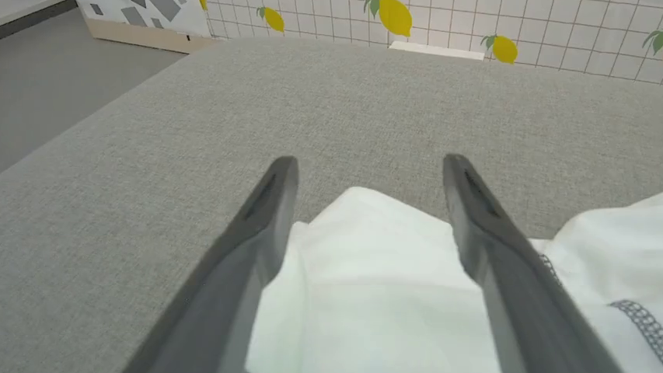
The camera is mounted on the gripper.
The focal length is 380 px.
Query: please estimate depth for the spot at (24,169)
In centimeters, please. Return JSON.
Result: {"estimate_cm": 29.5}
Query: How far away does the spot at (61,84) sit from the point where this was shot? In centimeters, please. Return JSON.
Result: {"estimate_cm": 116.5}
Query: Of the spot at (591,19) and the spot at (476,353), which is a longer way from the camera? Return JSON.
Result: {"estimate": "spot at (591,19)"}
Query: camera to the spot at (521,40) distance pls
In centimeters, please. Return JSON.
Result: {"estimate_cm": 77.4}
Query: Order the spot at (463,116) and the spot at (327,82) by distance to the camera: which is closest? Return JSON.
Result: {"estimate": "spot at (463,116)"}
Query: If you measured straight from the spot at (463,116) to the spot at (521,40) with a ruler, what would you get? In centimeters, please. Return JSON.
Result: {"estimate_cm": 64.9}
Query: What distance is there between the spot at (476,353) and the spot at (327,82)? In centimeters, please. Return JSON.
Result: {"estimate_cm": 24.4}
